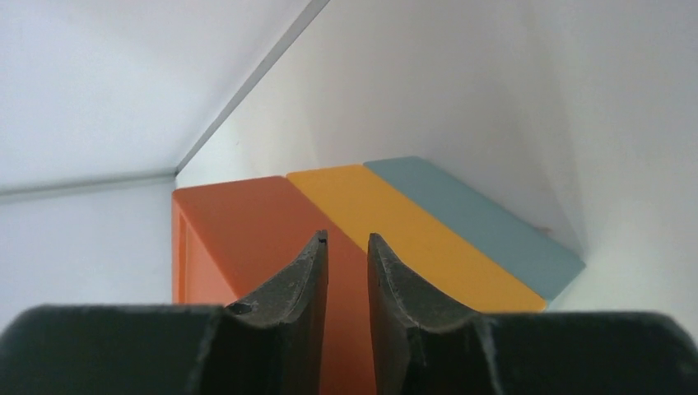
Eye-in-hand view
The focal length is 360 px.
what is distance between pixel (360, 118) and pixel (516, 20)
Give it in centimetres. Number only. 17.5
What's the 3D distance pixel (627, 261) to pixel (402, 197) (centimetres)? Number only. 15.0
the camera and pixel (627, 261) less than 10 cm apart? True or false? False
how far away is pixel (268, 257) from pixel (298, 28)
Give it in centimetres. Number only. 35.8
